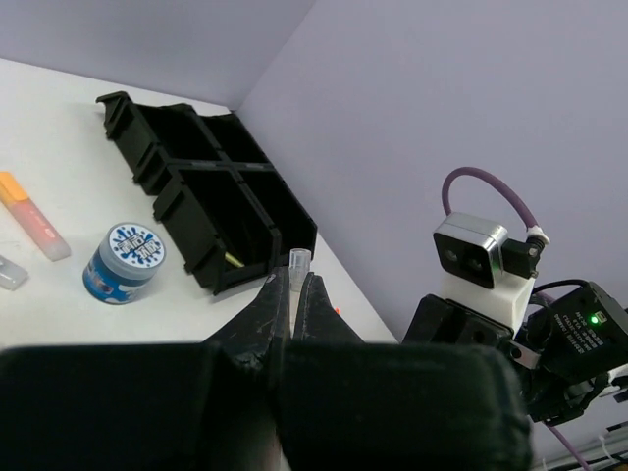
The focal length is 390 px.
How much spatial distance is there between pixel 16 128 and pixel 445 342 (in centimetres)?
55.6

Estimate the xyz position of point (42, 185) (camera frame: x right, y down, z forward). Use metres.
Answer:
(-0.323, -0.063, 0.454)

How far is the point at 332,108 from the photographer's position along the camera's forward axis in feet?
2.714

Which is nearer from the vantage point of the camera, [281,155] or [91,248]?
[91,248]

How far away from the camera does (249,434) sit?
0.203 ft

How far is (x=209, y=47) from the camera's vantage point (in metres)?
0.743

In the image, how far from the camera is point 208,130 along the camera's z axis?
0.631 m

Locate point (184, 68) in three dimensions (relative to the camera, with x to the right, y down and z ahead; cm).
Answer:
(-25.3, -33.5, 75.0)

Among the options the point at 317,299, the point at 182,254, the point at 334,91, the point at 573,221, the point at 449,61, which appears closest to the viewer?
the point at 317,299

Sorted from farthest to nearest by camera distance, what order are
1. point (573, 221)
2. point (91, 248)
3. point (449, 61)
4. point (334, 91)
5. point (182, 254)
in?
point (334, 91) > point (449, 61) > point (573, 221) > point (182, 254) > point (91, 248)

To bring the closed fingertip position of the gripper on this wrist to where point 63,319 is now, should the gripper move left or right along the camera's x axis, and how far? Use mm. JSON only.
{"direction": "left", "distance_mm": 242}

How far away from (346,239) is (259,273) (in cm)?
32.9

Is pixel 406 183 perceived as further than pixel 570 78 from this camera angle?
Yes

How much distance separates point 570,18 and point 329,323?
0.738 metres

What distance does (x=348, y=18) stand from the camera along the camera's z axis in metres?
0.780

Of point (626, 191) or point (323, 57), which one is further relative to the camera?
point (323, 57)

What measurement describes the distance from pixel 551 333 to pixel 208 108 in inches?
31.28

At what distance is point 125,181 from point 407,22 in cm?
58.1

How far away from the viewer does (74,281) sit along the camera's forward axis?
40.7cm

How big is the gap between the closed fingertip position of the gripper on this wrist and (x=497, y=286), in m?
0.155

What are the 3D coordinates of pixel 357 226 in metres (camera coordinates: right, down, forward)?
(0.094, -0.028, 0.834)

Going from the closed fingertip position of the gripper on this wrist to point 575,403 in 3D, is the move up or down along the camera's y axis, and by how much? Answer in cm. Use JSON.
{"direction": "down", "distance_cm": 12.0}

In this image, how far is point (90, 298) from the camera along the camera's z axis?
1.340ft

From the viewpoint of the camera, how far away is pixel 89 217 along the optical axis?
471 millimetres

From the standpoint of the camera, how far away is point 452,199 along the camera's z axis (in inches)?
28.68

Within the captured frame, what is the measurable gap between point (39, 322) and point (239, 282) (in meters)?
0.231

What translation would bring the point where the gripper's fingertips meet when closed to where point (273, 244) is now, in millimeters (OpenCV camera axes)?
(-54, -8, 423)
